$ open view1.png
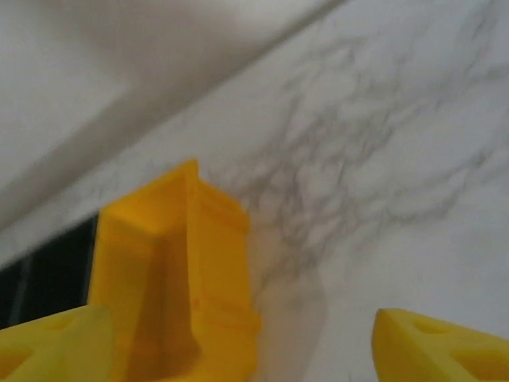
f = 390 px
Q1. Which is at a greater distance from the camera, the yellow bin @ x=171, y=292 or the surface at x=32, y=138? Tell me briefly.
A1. The surface at x=32, y=138 is the farther one.

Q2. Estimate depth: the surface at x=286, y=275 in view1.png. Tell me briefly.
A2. 12.6 inches.

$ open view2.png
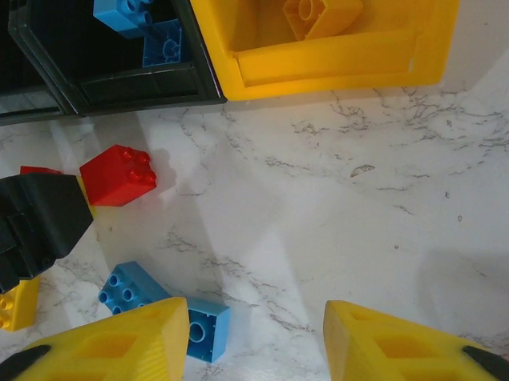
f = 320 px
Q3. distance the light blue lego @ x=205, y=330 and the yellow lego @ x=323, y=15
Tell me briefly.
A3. Close to 8.0 inches.

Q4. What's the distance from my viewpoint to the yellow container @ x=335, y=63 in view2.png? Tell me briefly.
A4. The camera is 6.6 inches from the yellow container @ x=335, y=63 in view2.png.

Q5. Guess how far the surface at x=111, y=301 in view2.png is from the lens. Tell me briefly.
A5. It's roughly 9.0 inches from the lens.

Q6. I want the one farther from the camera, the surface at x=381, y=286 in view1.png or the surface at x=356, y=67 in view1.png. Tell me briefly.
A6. The surface at x=356, y=67 in view1.png sits farther back.

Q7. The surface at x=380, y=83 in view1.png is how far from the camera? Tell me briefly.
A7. 13.5 inches.

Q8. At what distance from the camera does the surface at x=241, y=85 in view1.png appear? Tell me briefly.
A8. Looks like 18.1 inches.

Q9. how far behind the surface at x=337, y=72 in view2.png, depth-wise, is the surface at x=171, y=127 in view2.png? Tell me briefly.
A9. The gap is 3.0 inches.

